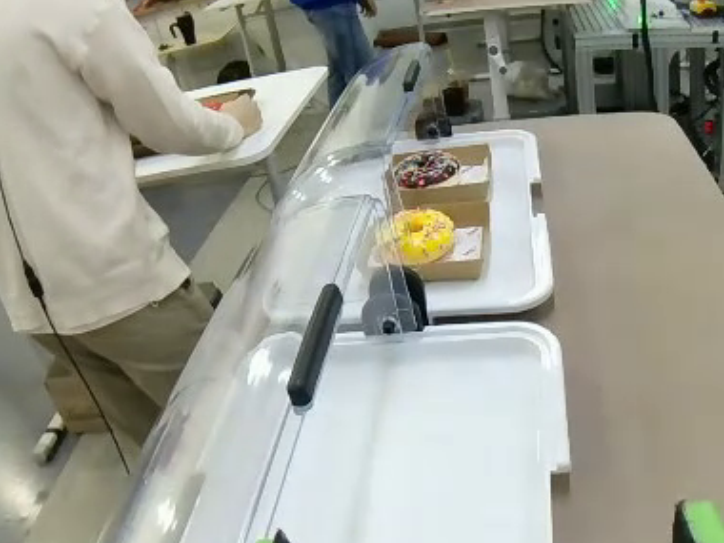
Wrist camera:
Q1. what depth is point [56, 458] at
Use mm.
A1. Around 1959 millimetres.

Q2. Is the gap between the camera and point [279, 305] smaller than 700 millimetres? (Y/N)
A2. Y.

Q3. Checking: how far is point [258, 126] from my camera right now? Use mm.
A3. Around 1355 millimetres.

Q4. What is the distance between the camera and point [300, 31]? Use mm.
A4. Around 4157 millimetres.

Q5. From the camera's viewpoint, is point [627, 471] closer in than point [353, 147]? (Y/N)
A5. Y.

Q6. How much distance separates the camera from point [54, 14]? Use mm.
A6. Around 809 millimetres.

